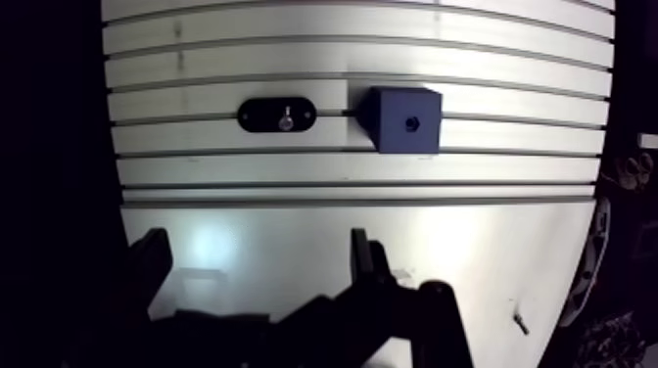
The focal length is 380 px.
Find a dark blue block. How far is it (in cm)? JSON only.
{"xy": [399, 112], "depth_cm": 42.3}
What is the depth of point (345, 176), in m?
0.524
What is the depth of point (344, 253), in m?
0.557
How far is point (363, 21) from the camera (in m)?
0.446
